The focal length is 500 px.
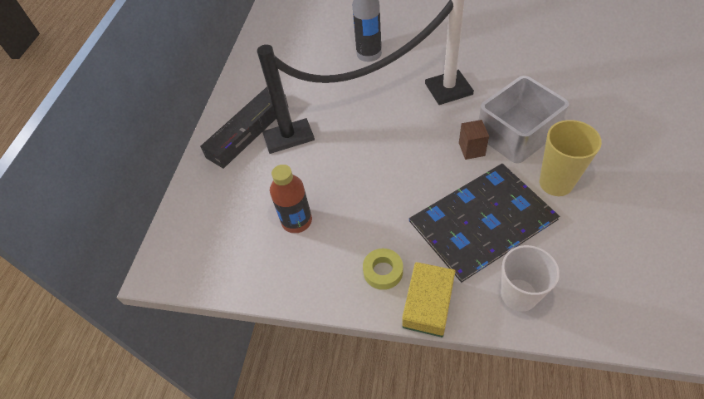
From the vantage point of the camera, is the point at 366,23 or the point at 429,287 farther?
the point at 366,23

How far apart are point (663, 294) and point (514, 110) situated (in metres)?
0.407

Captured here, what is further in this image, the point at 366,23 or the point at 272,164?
the point at 366,23

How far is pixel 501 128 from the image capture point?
859 mm

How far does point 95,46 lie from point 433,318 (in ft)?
2.270

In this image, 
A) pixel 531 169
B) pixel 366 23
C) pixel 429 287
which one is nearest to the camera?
pixel 429 287

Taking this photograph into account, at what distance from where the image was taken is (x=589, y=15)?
110.3 cm

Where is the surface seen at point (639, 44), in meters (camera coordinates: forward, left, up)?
(1.036, -0.591, 0.318)

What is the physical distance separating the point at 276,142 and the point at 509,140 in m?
0.419

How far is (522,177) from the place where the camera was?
2.849ft

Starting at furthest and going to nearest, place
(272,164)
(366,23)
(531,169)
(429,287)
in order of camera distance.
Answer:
(366,23)
(272,164)
(531,169)
(429,287)

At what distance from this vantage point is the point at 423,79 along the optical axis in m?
1.030

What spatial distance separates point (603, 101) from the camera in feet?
3.128

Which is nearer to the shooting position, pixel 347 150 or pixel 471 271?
pixel 471 271

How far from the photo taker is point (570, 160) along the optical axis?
2.462 feet

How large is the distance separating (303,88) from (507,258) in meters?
0.562

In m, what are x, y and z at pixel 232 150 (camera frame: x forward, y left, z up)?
(0.932, 0.222, 0.090)

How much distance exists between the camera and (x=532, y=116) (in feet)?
3.092

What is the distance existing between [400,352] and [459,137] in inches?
37.18

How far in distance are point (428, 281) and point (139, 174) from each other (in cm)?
60.8

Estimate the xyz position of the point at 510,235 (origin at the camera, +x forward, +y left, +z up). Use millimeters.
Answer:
(793, -249, -57)

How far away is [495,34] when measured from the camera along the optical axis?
109.3cm

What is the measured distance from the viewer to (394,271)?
76.4 cm
